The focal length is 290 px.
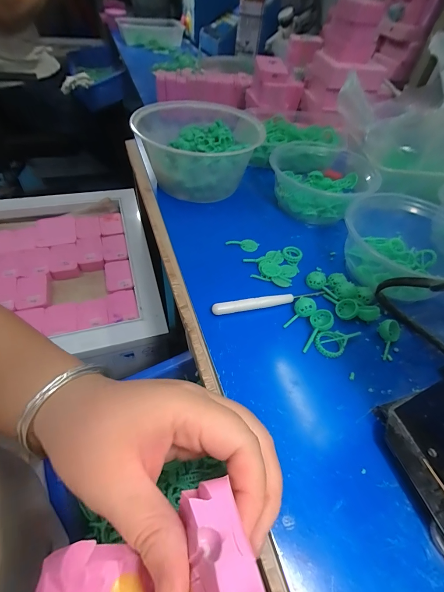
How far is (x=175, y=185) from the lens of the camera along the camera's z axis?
14.48 inches

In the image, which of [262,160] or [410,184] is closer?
[410,184]

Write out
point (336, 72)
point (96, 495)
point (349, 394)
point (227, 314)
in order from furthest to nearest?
1. point (336, 72)
2. point (227, 314)
3. point (349, 394)
4. point (96, 495)

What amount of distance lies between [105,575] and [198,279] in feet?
0.91

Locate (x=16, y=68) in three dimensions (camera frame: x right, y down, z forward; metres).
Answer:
(-0.604, -0.671, 0.852)

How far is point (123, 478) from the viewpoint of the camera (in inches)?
4.80

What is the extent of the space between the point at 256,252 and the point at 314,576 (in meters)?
0.27

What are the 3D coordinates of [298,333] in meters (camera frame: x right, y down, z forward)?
(0.071, 0.034, 0.267)

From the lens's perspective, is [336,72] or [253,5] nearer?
[336,72]

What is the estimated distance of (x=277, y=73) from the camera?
47.2 centimetres

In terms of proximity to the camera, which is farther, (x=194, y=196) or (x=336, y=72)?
(x=336, y=72)

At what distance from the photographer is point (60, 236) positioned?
1.880 ft

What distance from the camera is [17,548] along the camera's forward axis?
17.2 centimetres

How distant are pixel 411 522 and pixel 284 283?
205mm

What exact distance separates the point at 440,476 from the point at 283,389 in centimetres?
11.0

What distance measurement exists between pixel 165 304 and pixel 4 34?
82.1cm

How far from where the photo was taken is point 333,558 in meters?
0.17

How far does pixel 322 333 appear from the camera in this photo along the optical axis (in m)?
0.26

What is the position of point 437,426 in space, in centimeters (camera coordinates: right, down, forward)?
(13.5, 8.2, 18.2)

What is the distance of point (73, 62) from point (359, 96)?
1.26 meters

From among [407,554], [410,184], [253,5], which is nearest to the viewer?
[407,554]

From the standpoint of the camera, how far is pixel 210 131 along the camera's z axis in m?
0.40

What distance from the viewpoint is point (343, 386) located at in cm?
23.9
